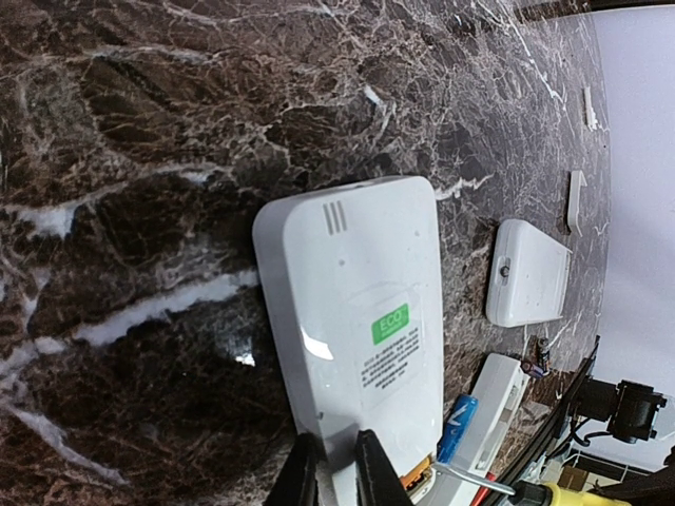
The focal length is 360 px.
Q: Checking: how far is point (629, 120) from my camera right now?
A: about 0.487 m
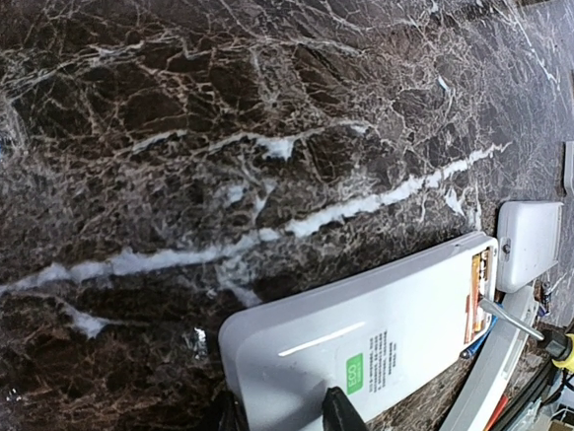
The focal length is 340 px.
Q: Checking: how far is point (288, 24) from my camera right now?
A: about 0.094 m
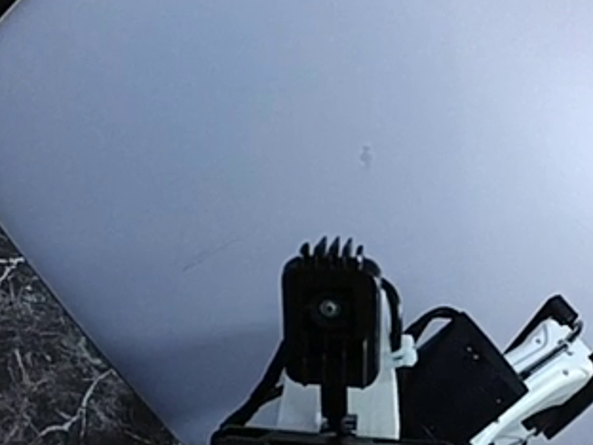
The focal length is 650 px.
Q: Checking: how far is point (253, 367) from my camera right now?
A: about 0.800 m
